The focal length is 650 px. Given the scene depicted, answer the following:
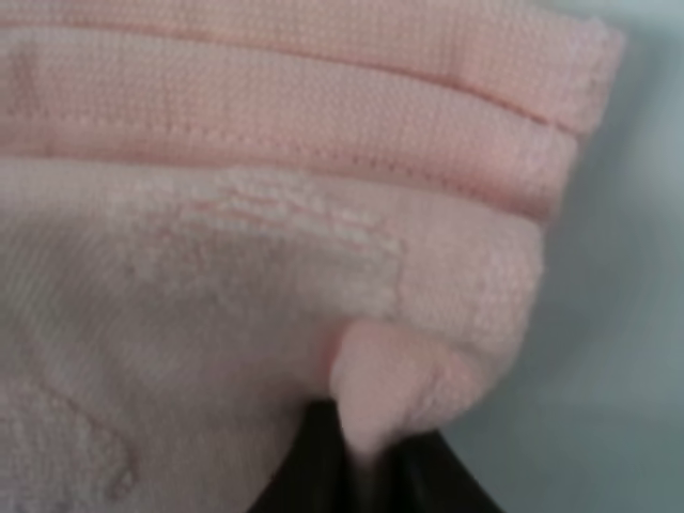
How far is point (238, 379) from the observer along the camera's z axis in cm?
10.8

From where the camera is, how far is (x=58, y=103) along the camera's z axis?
0.330ft

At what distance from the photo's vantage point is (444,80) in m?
0.101

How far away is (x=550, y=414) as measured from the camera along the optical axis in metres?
0.129

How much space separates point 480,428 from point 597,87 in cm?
6.9

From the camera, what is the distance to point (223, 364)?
0.106 m

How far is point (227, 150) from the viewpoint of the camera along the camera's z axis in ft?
0.332

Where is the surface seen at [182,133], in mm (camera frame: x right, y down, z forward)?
(-25, -20, 101)

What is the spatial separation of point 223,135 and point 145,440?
5.3cm

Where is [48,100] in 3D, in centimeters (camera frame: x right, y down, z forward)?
(-4.5, -2.4, 10.1)

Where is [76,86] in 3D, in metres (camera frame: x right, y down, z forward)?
(-0.040, -0.026, 0.100)

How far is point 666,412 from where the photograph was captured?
12.8 cm

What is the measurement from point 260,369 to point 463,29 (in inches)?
2.43

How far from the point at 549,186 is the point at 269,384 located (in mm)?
55

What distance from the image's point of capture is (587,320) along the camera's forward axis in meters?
0.120

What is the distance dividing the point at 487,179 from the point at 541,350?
39mm

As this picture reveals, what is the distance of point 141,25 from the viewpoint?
0.100m
